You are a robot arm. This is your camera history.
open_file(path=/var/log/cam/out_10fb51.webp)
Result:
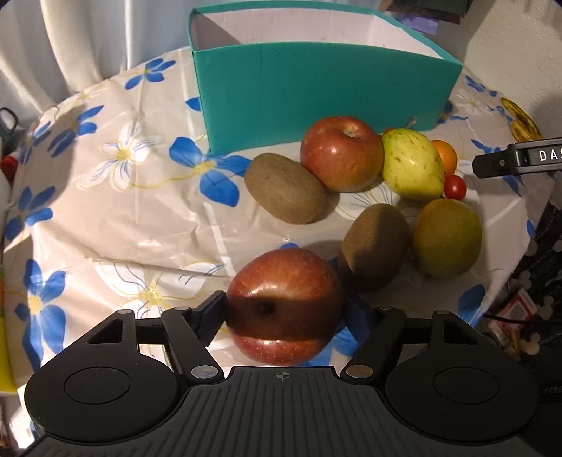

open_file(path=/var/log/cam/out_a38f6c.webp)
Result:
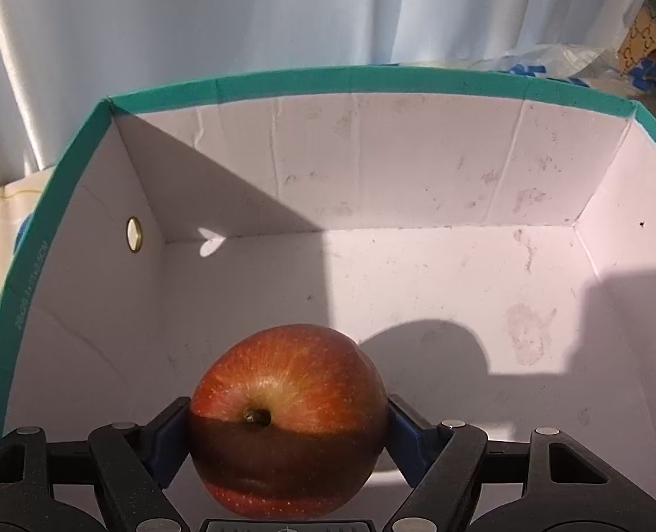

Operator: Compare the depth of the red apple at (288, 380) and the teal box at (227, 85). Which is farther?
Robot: I think the teal box.
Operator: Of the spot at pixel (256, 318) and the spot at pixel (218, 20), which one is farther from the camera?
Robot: Looks like the spot at pixel (218, 20).
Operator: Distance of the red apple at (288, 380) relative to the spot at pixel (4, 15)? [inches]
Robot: Around 12 in.
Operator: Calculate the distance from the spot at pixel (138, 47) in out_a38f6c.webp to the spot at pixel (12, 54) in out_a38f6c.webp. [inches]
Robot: Roughly 4 in in a straight line.
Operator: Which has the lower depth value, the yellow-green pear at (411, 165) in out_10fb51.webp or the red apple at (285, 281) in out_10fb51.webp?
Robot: The nearer one is the red apple.
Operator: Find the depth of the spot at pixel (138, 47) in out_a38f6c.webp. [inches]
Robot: Looks like 11 in.
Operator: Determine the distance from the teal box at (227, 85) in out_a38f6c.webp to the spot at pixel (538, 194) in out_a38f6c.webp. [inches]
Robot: Roughly 7 in.
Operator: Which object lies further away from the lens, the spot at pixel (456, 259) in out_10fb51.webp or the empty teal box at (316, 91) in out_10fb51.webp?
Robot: The empty teal box at (316, 91) in out_10fb51.webp is the farther one.
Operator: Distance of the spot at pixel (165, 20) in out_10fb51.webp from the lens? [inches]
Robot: It's about 13 in away.
